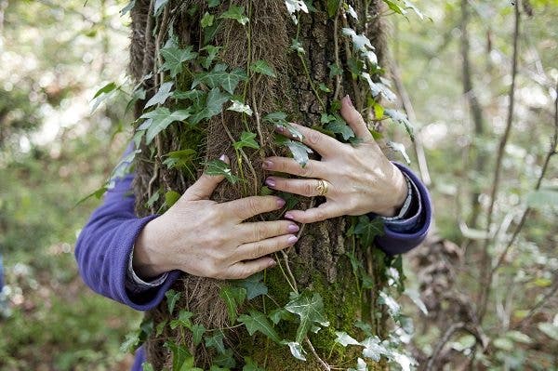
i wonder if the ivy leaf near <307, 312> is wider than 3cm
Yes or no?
yes
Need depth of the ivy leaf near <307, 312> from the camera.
88.8cm
